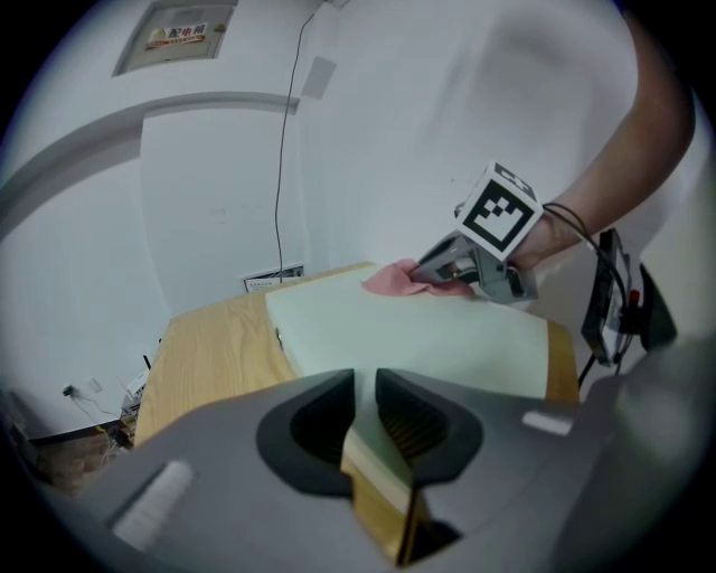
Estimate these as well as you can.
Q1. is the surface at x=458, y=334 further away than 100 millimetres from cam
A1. Yes.

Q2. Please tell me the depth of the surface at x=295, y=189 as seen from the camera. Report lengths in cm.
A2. Approx. 65.7 centimetres.

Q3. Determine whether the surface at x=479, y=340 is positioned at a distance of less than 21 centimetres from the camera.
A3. Yes.

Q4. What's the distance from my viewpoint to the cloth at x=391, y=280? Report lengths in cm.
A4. Approx. 23.9 centimetres.

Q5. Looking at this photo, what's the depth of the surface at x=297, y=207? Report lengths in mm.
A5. Approx. 689 millimetres.

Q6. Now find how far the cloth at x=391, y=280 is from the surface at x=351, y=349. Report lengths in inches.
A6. Approx. 4.9 inches.

